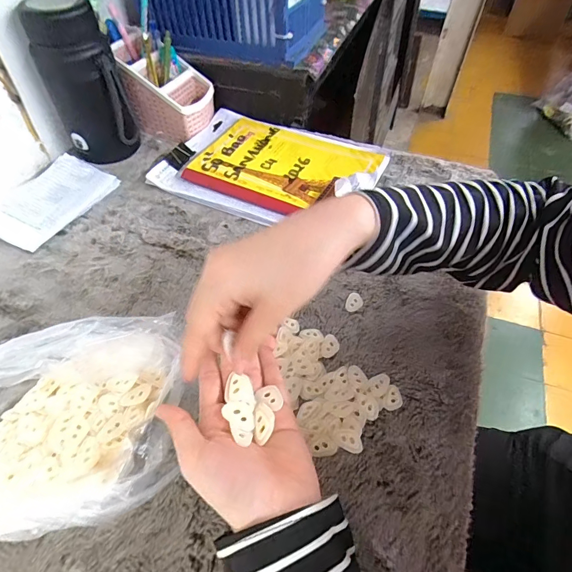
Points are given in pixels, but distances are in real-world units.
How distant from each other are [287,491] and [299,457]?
2.6cm

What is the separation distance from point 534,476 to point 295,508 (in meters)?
0.381

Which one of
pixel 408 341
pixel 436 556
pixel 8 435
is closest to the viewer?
pixel 436 556

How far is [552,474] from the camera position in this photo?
1.464 feet

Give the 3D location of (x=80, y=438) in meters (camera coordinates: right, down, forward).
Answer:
(-0.162, 0.120, 0.300)

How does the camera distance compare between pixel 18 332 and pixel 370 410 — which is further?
pixel 18 332

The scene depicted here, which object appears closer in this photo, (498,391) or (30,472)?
(30,472)

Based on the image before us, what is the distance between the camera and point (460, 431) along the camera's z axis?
0.329 meters

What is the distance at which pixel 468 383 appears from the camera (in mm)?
359

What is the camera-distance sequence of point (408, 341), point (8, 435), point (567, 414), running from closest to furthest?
point (8, 435), point (408, 341), point (567, 414)

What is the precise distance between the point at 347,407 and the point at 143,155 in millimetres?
490

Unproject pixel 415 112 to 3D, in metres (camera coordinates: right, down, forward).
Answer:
(0.718, -0.963, 2.120)

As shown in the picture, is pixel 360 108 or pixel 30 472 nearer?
pixel 30 472

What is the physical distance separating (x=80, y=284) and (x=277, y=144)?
344 millimetres

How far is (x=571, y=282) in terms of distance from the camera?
1.066 ft

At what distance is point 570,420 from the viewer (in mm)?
1069

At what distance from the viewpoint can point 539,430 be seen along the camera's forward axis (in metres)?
0.518

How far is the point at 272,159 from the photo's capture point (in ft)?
1.838

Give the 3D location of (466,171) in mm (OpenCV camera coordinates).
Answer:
(259, -164, 547)

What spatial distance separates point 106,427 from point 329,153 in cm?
45.7

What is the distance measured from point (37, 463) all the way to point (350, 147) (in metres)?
0.533

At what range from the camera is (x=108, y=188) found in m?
0.527

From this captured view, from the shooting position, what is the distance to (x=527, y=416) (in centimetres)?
108.4
